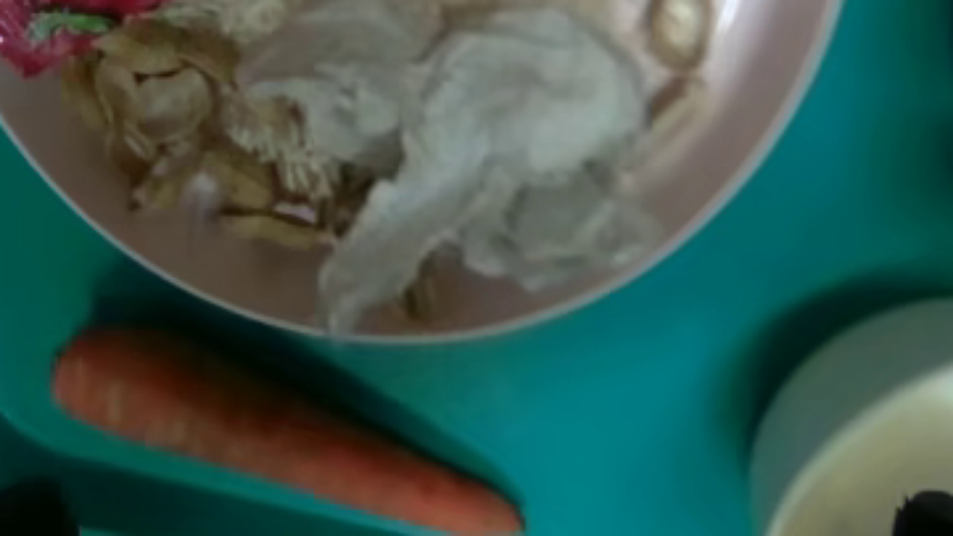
Q: Which direction, left or right, do you sweep the carrot to get it farther from the gripper, as the camera sees it?
A: left
Q: Turning the camera which way, right or left, would fail to move the carrot toward the centre of the frame?
A: right
